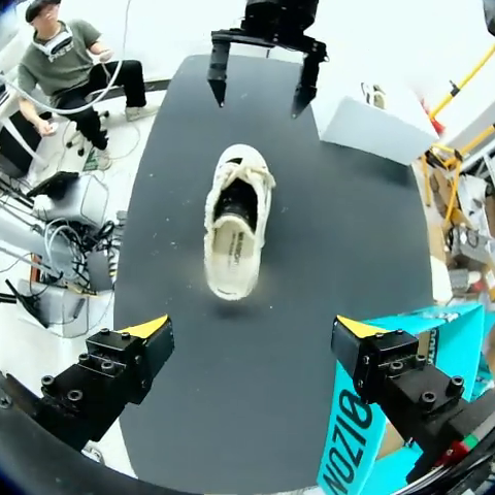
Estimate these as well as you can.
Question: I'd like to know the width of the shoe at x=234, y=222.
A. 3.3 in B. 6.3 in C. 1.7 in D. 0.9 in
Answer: A.

